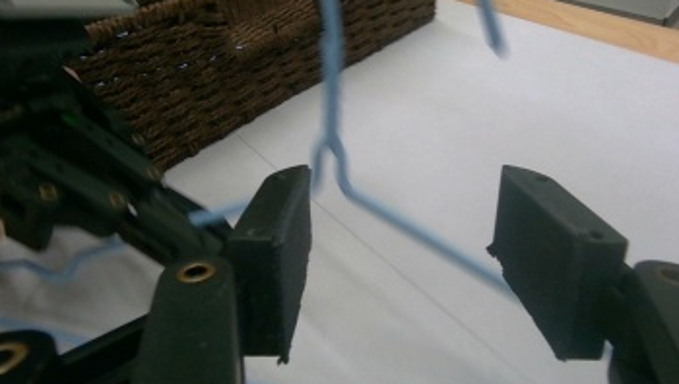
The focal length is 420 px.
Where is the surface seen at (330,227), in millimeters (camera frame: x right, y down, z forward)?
(-5, 23, 272)

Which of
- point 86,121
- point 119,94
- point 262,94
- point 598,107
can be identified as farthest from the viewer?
point 262,94

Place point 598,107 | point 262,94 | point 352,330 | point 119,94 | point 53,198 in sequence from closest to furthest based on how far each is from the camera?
point 53,198 → point 352,330 → point 119,94 → point 598,107 → point 262,94

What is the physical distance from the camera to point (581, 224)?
0.07m

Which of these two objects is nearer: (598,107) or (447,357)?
(447,357)

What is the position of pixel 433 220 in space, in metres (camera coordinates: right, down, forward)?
(0.059, 0.018, 0.262)

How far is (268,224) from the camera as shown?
77 mm

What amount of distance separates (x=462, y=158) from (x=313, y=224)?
0.376 feet

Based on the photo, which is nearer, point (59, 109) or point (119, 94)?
point (59, 109)

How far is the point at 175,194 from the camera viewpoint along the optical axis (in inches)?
8.49

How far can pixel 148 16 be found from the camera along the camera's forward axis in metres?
0.27

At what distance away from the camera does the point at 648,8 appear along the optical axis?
139.0 centimetres

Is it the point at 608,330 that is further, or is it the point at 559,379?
the point at 559,379

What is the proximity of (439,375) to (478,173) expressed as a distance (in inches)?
5.39

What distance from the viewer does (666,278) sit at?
2.52 inches

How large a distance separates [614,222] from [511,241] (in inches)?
7.49

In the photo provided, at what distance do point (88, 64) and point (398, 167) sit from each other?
207mm

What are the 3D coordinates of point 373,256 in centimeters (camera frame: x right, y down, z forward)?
(2.1, 3.8, 25.1)

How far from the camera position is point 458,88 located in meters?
0.35

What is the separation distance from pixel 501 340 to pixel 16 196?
0.22 m

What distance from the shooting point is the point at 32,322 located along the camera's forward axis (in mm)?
260

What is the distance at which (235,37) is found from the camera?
311 mm

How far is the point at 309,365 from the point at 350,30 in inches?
11.30
